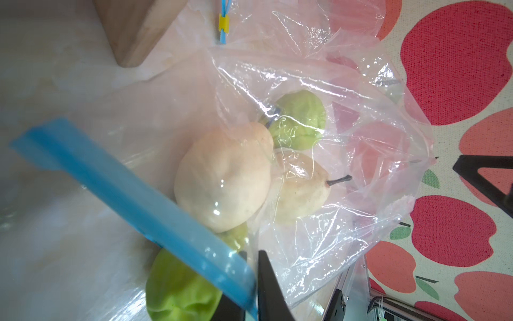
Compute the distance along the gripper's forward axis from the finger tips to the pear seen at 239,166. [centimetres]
approx. 4.6 centimetres
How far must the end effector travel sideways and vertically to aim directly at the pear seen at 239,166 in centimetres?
0.9 centimetres left, 2.7 centimetres up
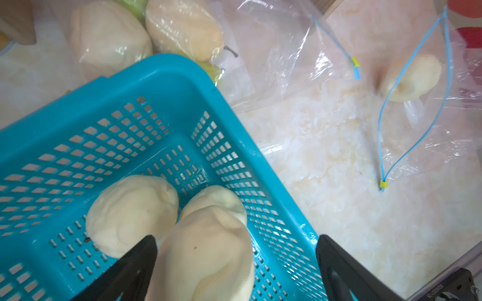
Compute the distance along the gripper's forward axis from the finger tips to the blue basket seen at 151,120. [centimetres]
approx. 9.8 centimetres
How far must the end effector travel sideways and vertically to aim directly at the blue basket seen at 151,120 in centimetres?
8.6 centimetres left, 3.5 centimetres up
